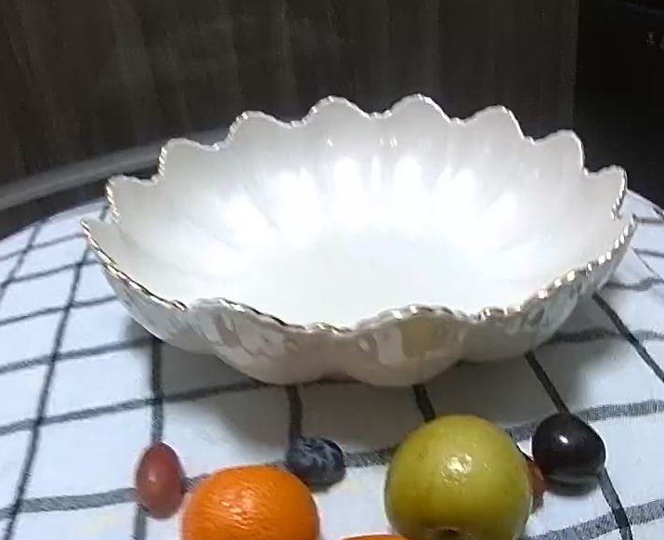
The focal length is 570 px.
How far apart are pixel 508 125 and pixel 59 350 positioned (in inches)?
12.32

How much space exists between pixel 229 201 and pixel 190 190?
2.8 cm

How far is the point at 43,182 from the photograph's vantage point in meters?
0.769

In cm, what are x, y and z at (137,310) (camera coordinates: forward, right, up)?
(22.5, -7.9, -1.4)

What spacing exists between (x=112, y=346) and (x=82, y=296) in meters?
0.068

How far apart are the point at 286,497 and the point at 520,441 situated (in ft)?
0.347

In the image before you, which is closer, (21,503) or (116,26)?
(21,503)

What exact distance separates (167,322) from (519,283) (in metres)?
0.180

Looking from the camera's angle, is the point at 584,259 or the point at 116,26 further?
the point at 116,26

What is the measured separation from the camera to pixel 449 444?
0.528 feet

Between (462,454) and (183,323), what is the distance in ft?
0.369

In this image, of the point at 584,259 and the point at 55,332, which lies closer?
the point at 584,259

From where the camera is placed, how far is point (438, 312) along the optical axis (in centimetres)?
17.5

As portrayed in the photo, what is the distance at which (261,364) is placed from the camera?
0.676 feet

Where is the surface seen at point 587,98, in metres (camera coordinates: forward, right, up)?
(0.807, 0.390, 0.289)

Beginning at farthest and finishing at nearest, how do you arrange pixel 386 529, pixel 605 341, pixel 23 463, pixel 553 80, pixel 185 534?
pixel 553 80 > pixel 605 341 > pixel 23 463 > pixel 386 529 > pixel 185 534

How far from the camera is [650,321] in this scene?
270 mm

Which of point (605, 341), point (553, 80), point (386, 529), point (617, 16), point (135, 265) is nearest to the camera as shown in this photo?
point (386, 529)

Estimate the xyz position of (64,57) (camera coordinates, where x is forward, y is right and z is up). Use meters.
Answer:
(0.694, -0.354, 0.315)

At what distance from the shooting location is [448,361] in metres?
0.205

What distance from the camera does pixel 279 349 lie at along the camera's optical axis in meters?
0.196

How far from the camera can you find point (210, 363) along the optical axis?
0.270m

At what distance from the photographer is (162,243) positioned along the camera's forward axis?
32.7 centimetres
